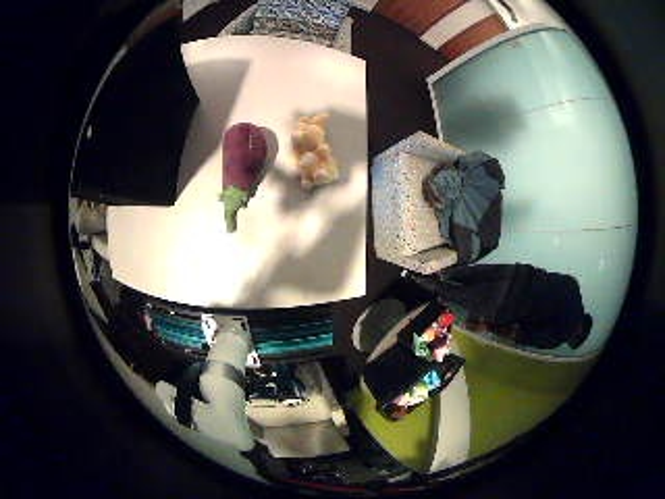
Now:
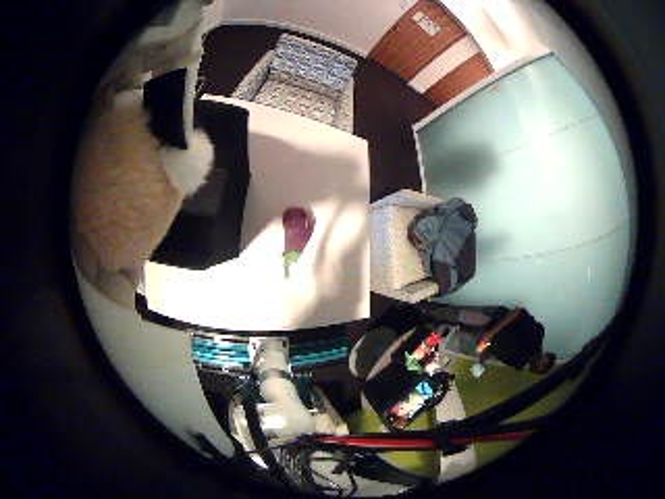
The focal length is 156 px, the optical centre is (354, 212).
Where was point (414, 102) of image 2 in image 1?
[428, 54]
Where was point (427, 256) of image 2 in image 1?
[445, 218]
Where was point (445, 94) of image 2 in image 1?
[461, 48]
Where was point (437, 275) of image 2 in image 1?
[457, 242]
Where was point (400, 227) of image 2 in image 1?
[412, 180]
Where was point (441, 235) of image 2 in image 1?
[463, 194]
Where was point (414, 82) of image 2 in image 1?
[426, 36]
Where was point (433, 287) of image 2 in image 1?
[451, 257]
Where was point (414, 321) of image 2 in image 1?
[427, 295]
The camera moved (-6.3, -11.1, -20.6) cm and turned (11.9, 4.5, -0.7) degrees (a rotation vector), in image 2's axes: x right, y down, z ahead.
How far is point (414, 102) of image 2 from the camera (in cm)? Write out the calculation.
In image 1: (428, 54)
Lens distortion: too large to triangulate
Estimated depth ~ 302.2 cm
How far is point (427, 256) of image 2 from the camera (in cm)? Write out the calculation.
In image 1: (445, 218)
Lens distortion: too large to triangulate
Estimated depth ~ 122.3 cm
